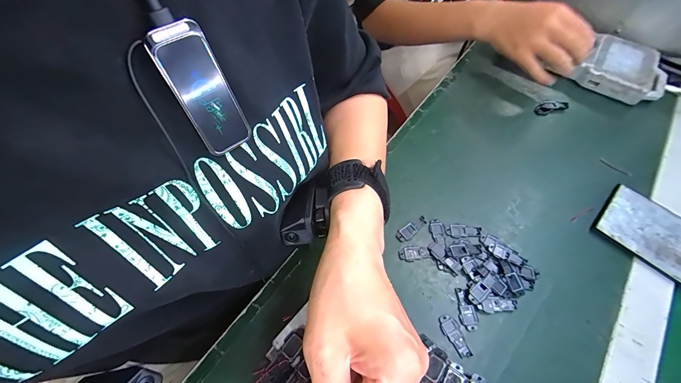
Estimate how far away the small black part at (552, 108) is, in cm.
43.6
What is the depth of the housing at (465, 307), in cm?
29.9
